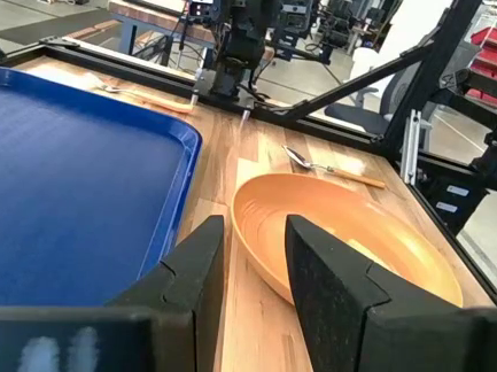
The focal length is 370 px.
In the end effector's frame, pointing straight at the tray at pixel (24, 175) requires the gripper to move down.
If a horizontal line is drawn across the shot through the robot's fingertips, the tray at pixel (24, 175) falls above it.
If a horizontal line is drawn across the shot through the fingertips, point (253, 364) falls below it.
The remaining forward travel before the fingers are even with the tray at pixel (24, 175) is 266 millimetres.
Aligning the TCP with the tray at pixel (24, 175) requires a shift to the left.
